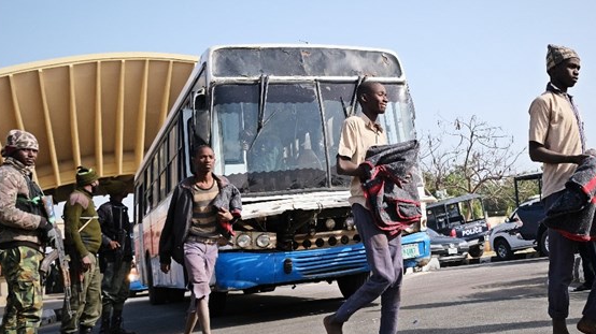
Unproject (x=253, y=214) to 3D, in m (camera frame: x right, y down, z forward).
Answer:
(-0.49, 0.52, 9.14)

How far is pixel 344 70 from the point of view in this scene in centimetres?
1039

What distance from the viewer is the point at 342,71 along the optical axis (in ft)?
34.0

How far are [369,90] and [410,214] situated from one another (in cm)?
91

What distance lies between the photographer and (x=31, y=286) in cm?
625

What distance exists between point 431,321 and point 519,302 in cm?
128

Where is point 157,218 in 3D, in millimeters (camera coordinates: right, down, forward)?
(-2168, 798, 12965)

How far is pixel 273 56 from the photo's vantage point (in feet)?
33.5

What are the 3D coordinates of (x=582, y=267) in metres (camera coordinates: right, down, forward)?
(3.54, 1.26, 10.26)

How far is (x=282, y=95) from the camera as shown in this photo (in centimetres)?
995

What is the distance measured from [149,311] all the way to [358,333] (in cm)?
870

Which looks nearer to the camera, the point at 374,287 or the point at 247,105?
the point at 374,287

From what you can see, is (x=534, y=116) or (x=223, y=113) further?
(x=223, y=113)

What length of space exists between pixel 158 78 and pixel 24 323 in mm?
27272

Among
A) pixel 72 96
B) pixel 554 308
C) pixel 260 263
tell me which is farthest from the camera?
pixel 72 96

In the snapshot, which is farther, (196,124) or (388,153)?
(196,124)

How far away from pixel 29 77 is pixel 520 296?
82.4 ft

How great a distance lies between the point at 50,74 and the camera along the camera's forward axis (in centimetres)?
3098

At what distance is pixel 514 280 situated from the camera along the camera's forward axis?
38.7 feet

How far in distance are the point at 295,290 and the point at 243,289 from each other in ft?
24.1

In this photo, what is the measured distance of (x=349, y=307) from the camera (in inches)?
218

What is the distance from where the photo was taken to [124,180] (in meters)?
10.1

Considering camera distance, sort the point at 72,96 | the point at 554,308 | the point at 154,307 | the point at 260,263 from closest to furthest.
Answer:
the point at 554,308
the point at 260,263
the point at 154,307
the point at 72,96
